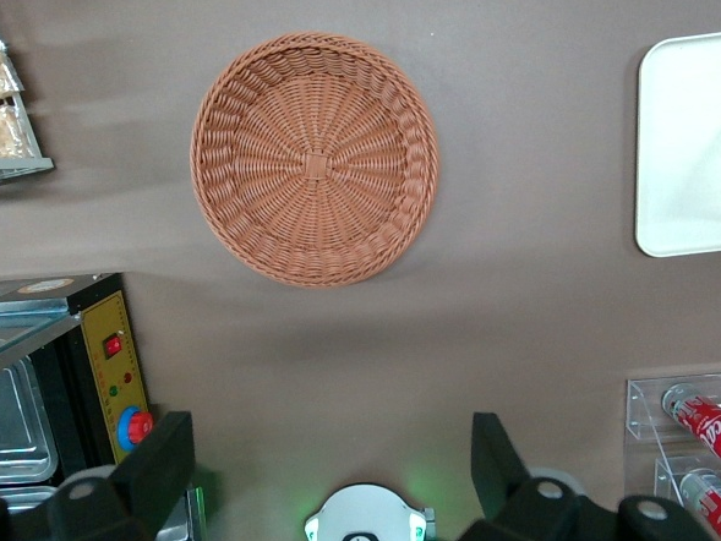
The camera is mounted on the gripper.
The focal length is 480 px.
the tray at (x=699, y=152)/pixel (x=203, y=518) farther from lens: Pixel (x=203, y=518)
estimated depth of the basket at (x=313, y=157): 596 millimeters
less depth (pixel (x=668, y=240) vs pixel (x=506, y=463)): Pixel (x=506, y=463)
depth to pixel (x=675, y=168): 585 millimeters
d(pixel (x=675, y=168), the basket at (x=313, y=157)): 456 millimeters
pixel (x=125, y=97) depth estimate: 601 millimeters
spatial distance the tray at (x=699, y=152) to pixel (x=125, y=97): 724 millimeters
